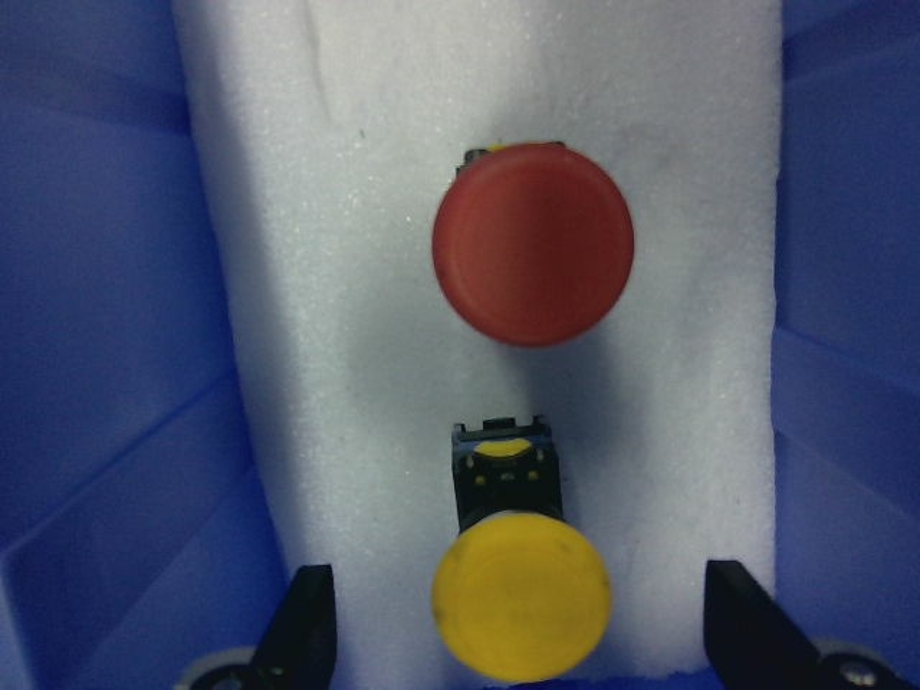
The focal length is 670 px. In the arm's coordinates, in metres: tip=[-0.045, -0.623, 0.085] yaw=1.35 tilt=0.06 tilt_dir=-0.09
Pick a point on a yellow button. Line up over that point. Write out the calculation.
Yellow button: at (519, 597)
Spot straight below the gripper: (515, 586)
Error right in the image ≈ 0.000 m
Error up in the image ≈ 0.010 m
Image right, in the arm's axes = (cos(yaw), sin(yaw)) = (cos(1.35), sin(1.35)) = (0.219, 0.976)
Image up, in the arm's axes = (-sin(yaw), cos(yaw)) = (-0.976, 0.219)
Move = error right * image right + error up * image up = 0.000 * (0.219, 0.976) + 0.010 * (-0.976, 0.219) = (-0.010, 0.002) m
Target = tip + move = (-0.045, -0.623) + (-0.010, 0.002) = (-0.055, -0.621) m
Length of the move = sqrt((-0.010)^2 + 0.002^2) = 0.010 m
Lined up to begin with (within 0.02 m)? 0.010 < 0.02, so yes
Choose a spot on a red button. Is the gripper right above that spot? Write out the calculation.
Red button: at (531, 262)
Spot straight below the gripper: (515, 586)
Error right in the image ≈ 0.002 m
Error up in the image ≈ 0.078 m
Image right, in the arm's axes = (cos(yaw), sin(yaw)) = (cos(1.35), sin(1.35)) = (0.219, 0.976)
Image up, in the arm's axes = (-sin(yaw), cos(yaw)) = (-0.976, 0.219)
Move = error right * image right + error up * image up = 0.002 * (0.219, 0.976) + 0.078 * (-0.976, 0.219) = (-0.076, 0.019) m
Target = tip + move = (-0.045, -0.623) + (-0.076, 0.019) = (-0.121, -0.604) m
Length of the move = sqrt((-0.076)^2 + 0.019^2) = 0.078 m
Lined up (within 0.02 m)? 0.078 >= 0.02, so no
